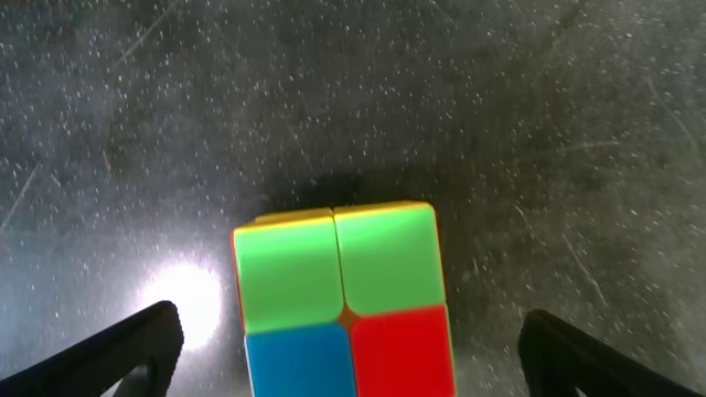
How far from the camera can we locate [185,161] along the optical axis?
14.2cm

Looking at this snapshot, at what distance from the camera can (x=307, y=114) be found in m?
0.145

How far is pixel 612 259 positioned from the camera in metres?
0.155

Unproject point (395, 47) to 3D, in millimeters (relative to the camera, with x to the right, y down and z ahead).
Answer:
(18, -63, 147)

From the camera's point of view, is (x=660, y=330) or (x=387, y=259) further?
(x=660, y=330)

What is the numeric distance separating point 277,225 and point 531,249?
0.110 m

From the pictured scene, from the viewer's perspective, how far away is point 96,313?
5.54 inches

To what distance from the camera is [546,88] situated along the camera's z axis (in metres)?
0.152

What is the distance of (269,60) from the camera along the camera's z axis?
144 millimetres

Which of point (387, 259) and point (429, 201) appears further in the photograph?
point (429, 201)

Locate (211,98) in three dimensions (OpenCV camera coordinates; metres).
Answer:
(-0.055, -0.041, 0.143)

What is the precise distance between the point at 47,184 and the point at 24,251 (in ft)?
0.090

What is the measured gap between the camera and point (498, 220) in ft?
0.495

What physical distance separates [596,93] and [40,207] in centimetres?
23.1

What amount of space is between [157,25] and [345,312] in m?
0.131

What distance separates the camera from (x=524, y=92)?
15.1 centimetres

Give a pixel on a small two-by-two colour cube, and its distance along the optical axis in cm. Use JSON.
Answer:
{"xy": [342, 298], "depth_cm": 10.4}
